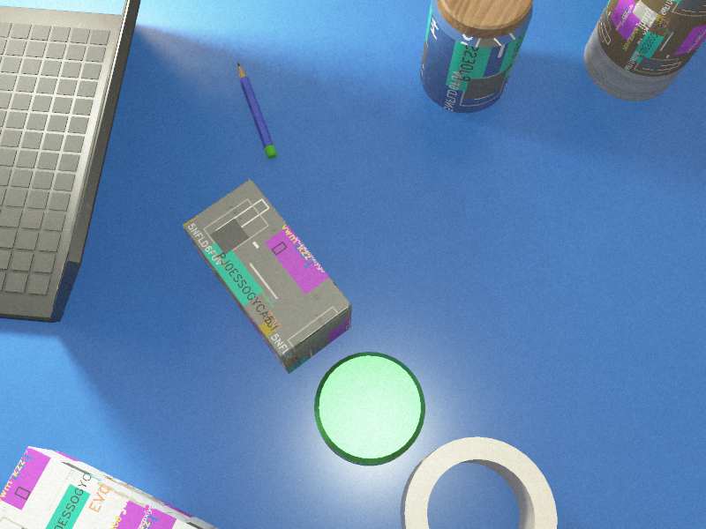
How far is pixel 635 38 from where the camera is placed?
581 millimetres

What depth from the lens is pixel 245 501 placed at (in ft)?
1.764

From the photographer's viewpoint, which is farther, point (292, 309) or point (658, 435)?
point (658, 435)

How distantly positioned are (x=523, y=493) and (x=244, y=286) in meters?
0.256

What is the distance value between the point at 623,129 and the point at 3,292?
56.5 centimetres

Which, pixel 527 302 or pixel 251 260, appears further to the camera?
pixel 527 302

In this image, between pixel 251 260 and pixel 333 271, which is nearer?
pixel 251 260

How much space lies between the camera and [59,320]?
0.569 m

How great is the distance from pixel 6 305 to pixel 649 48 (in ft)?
1.892

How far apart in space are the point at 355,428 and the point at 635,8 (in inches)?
15.84

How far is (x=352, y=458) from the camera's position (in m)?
0.516

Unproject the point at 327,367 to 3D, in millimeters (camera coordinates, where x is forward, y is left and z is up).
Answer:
(571, 21, -85)

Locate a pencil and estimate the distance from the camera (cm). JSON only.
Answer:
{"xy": [257, 115], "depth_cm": 63.7}

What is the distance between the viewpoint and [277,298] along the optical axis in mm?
514

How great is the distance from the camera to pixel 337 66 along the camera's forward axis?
26.15 inches

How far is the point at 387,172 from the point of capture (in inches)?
24.74

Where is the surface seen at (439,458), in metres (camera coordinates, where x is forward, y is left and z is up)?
(0.502, -0.063, -0.140)

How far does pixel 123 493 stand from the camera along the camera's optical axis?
0.482m
